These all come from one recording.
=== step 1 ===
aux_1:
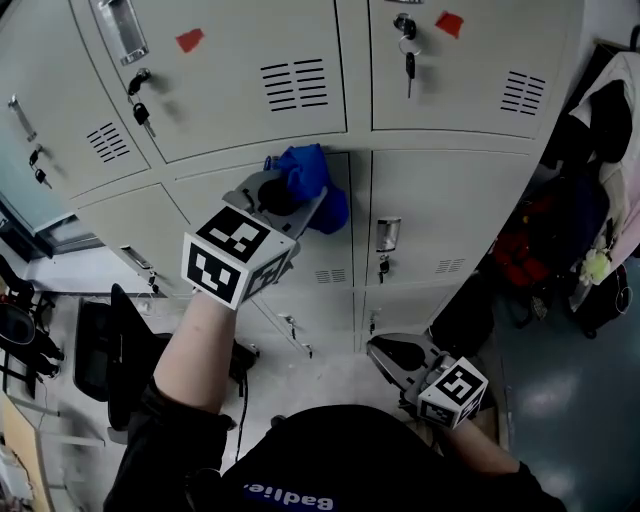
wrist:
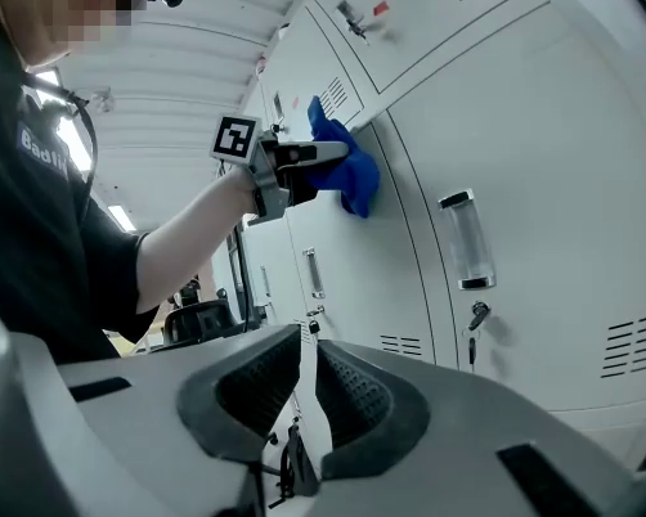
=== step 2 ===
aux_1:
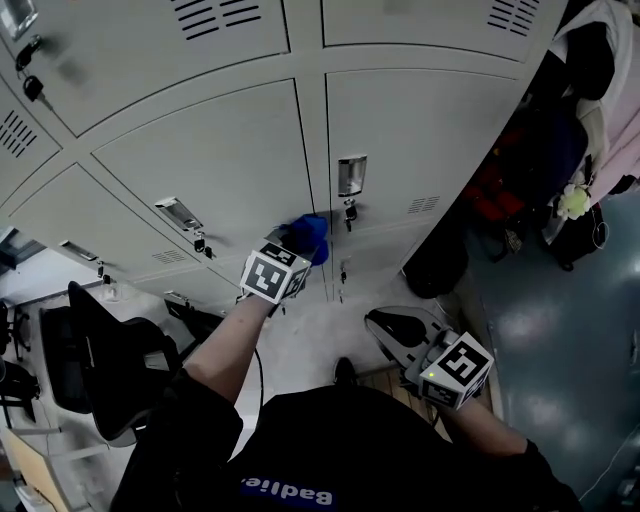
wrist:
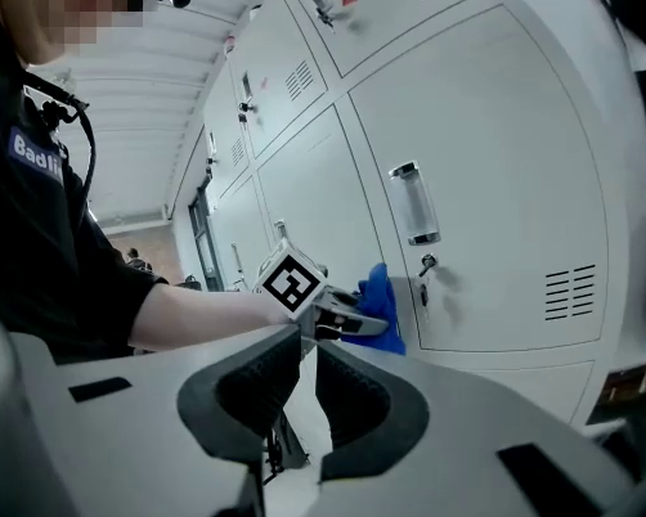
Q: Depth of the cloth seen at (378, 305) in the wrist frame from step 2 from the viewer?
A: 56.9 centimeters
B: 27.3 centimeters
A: B: 27.3 centimeters
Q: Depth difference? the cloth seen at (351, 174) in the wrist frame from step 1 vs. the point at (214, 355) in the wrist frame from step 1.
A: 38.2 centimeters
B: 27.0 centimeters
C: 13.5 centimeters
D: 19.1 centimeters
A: D: 19.1 centimeters
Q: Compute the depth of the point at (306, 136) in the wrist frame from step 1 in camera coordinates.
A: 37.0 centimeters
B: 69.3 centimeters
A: A: 37.0 centimeters
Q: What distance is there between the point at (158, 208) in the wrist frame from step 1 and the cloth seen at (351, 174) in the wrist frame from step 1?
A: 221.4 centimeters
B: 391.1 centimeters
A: B: 391.1 centimeters
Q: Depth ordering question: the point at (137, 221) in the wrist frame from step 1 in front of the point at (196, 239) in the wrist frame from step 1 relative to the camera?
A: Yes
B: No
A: B: No
